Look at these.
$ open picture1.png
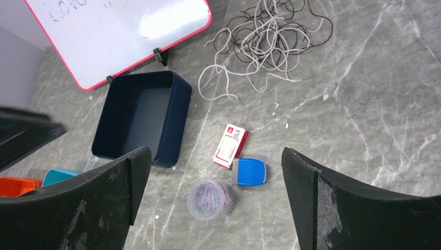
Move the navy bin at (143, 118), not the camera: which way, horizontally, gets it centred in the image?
right
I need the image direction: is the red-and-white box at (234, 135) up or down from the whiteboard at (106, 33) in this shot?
down
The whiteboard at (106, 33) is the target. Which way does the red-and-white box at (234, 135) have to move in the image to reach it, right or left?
left
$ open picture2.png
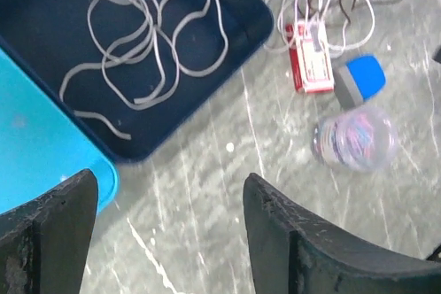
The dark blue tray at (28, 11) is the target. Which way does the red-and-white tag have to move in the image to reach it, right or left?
left
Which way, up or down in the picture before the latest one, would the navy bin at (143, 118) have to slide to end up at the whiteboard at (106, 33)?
up
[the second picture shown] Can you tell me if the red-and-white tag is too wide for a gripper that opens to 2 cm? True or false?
True
